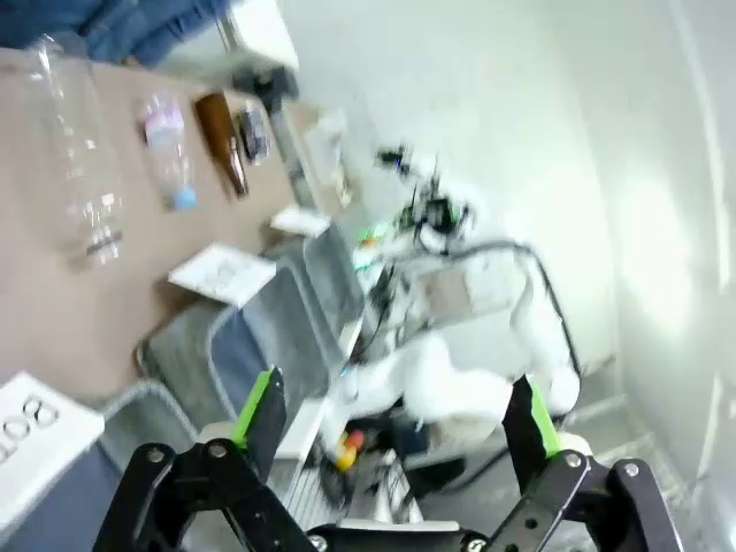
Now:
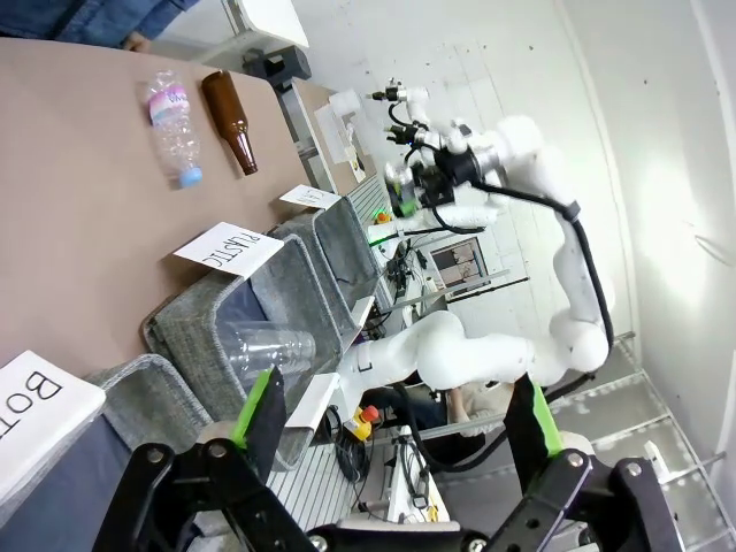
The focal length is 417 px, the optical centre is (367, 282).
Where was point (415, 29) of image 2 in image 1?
[404, 53]
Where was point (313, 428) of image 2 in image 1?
[303, 456]
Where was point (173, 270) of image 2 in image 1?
[166, 295]
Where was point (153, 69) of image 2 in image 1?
[149, 87]
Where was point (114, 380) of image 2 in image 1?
[113, 406]
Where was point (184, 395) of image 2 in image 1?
[181, 423]
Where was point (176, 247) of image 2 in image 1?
[169, 271]
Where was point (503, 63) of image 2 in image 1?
[489, 89]
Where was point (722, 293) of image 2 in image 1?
[704, 317]
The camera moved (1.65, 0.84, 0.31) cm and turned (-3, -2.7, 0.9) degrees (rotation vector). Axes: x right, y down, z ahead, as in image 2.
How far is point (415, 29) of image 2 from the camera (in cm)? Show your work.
Same point in image 1: (404, 53)
Lens distortion: too large to triangulate
Depth by eye: about 248.5 cm
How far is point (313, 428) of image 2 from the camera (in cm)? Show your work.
Same point in image 1: (303, 456)
Lens distortion: too large to triangulate
Depth by eye: about 51.8 cm
